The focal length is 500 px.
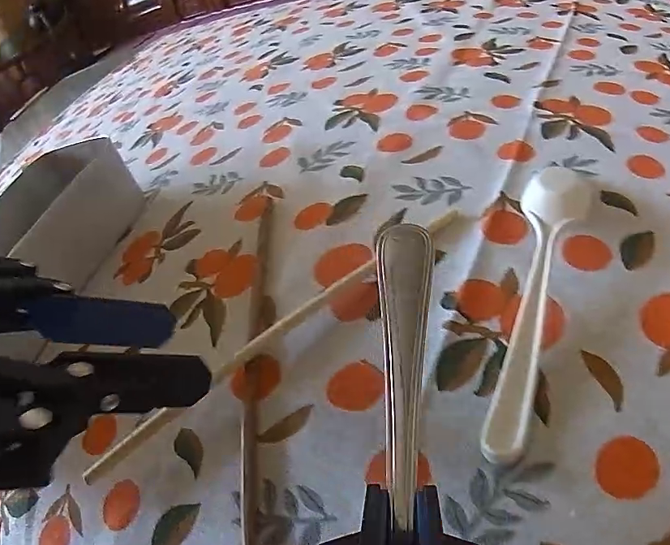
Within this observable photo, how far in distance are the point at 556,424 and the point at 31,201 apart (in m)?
0.40

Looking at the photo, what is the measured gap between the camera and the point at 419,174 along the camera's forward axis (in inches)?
10.07

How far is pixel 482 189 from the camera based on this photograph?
0.765 ft

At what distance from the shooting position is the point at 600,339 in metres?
0.16

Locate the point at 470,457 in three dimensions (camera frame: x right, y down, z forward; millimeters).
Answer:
(42, 57, 143)

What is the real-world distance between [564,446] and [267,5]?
140.5 cm

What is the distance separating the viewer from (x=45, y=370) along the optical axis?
0.12 metres

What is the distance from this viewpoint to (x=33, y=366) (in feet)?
0.38

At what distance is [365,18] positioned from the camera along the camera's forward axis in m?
0.50

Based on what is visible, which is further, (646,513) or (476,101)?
(476,101)

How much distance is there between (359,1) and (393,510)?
2.028ft

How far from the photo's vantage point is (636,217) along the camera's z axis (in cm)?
19.4

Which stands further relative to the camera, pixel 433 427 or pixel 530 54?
pixel 530 54

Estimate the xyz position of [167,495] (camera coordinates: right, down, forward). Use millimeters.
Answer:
(-65, 79, 166)

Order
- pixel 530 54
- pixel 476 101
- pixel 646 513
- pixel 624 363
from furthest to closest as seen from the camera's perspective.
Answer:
pixel 530 54, pixel 476 101, pixel 624 363, pixel 646 513

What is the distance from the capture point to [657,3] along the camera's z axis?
411 mm

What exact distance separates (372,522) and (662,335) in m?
0.13

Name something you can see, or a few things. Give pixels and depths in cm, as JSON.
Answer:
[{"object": "metal fork", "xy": [403, 351], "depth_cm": 14.0}]
